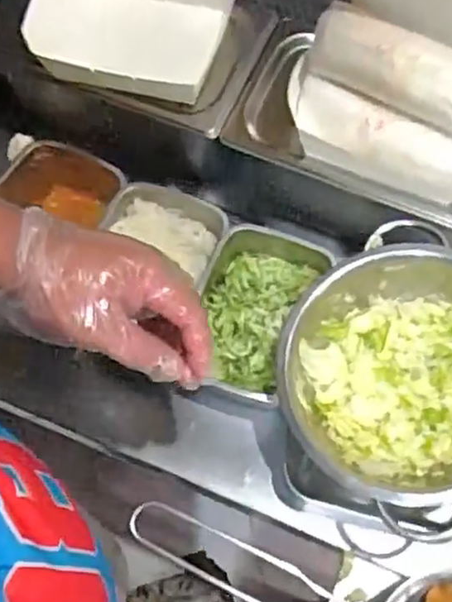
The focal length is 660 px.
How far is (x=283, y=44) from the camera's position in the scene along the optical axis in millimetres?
704

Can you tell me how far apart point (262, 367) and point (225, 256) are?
139 mm

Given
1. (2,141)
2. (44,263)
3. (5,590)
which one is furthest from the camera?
(2,141)

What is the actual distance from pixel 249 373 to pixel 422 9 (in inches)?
14.73

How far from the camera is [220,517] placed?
52.55 inches

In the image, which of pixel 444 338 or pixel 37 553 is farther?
pixel 444 338

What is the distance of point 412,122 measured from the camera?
602 millimetres

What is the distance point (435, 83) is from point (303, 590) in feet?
3.630

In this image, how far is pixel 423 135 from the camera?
605mm

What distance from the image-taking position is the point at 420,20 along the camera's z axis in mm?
618

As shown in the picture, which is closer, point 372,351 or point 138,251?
point 138,251

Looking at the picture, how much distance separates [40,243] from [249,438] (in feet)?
1.129

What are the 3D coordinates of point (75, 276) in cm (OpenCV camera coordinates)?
(-9.4, -1.4, 42.8)

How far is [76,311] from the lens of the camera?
1.426 ft

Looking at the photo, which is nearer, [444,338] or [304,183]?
[444,338]

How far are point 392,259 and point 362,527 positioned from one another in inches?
10.62

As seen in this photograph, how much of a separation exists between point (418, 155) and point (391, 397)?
0.230m

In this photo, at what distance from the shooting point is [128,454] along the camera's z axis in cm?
68.5

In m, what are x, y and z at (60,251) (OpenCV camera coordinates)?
(-0.106, -0.030, 0.441)

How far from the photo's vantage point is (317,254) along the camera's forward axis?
0.699 meters

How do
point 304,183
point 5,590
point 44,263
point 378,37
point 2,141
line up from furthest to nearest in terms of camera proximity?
point 2,141, point 304,183, point 378,37, point 44,263, point 5,590

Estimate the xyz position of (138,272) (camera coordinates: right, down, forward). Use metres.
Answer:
(-0.057, -0.018, 0.449)

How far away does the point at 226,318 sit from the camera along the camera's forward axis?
2.239 ft
